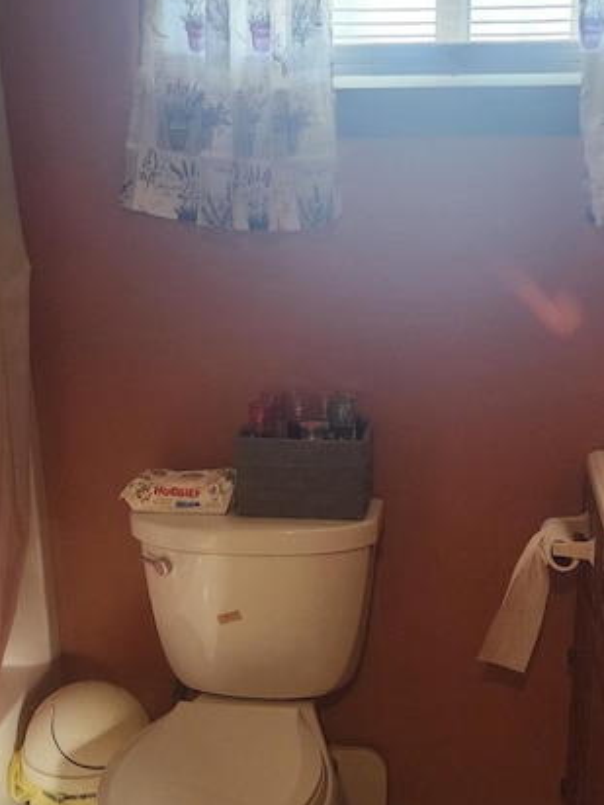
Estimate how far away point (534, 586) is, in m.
1.778
